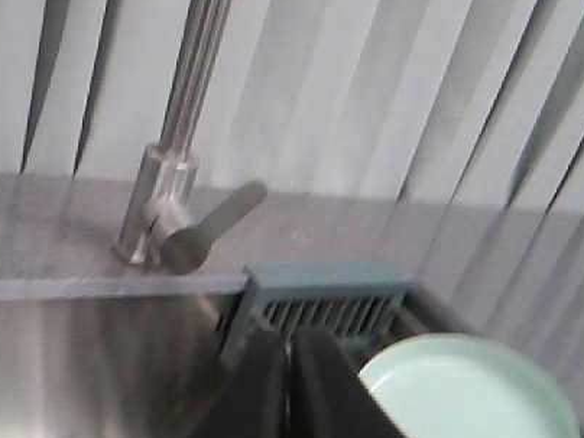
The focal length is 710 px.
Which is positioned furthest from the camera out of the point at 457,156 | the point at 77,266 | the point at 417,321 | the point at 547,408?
the point at 457,156

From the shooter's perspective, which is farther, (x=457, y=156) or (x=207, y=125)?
(x=457, y=156)

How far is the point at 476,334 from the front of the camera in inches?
26.60

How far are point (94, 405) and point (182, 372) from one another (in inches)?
3.03

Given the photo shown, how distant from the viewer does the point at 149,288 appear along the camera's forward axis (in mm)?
558

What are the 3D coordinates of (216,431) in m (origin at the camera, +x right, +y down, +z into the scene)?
(-0.009, 0.025, 0.085)

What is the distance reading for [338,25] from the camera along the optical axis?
2.457 feet

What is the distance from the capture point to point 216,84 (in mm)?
695

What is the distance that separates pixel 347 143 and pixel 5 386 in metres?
0.475

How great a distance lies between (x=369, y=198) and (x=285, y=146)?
0.539 ft

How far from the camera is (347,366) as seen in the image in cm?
10.3

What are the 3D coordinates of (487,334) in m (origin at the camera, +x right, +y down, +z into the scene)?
(0.184, 0.109, 0.682)

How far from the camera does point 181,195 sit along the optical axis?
54.7 centimetres

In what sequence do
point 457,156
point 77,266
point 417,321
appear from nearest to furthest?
point 77,266
point 417,321
point 457,156

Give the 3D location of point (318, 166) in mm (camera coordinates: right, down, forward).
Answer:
(31, -61, 839)

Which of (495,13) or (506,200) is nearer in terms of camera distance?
(495,13)

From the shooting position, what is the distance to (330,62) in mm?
767

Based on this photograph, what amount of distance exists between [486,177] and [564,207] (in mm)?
235

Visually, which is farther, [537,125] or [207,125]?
[537,125]

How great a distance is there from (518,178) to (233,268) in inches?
24.22

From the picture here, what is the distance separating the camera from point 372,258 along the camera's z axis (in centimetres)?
74.3

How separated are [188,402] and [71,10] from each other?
1.147ft

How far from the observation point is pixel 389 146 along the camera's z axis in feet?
2.906
